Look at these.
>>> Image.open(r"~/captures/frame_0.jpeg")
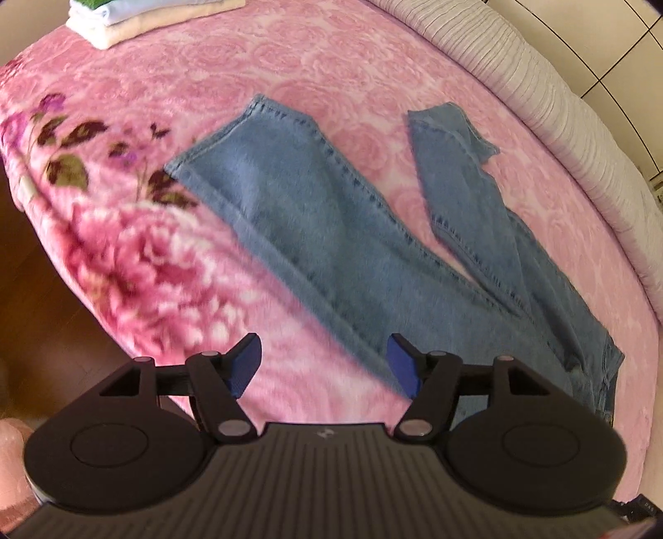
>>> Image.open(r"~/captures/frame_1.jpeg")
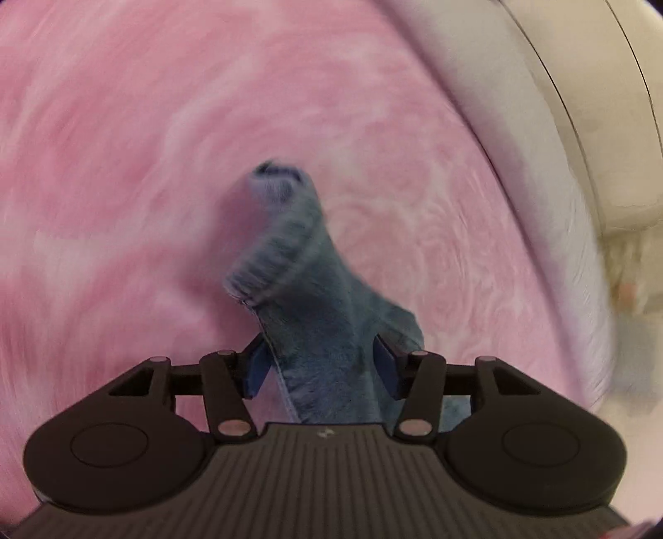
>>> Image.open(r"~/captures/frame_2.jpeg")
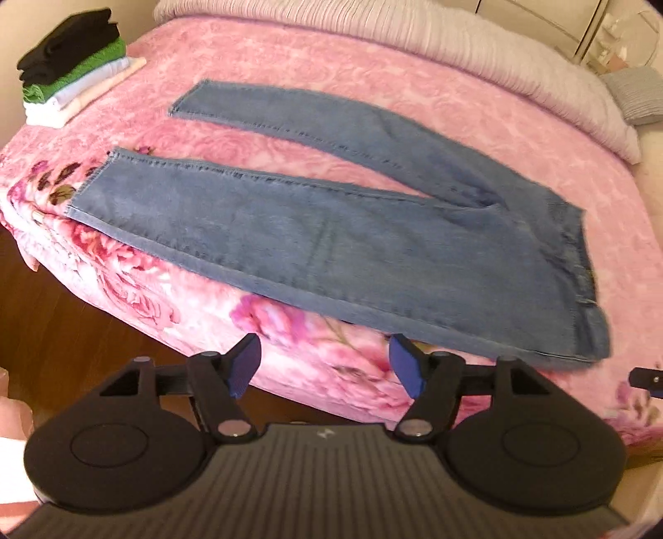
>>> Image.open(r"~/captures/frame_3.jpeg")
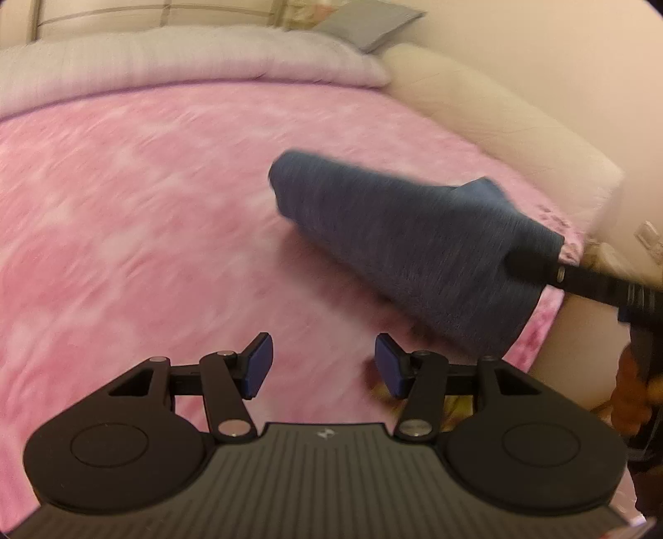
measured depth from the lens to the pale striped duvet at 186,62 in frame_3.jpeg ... 63 centimetres.
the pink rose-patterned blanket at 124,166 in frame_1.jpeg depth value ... 12 centimetres.
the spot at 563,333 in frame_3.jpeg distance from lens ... 76 centimetres.
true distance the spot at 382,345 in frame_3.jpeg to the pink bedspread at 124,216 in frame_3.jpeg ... 31 centimetres.
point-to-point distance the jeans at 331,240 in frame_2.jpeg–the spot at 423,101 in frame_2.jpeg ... 50 centimetres.
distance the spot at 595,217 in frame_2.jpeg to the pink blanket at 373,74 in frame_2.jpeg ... 69 centimetres.
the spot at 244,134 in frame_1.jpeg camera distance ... 17 centimetres.
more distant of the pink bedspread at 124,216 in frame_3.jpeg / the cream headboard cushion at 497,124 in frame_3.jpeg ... The cream headboard cushion.
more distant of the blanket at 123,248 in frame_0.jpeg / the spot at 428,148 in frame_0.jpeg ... The spot at 428,148 in frame_0.jpeg.
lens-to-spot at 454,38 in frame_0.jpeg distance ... 62 centimetres.
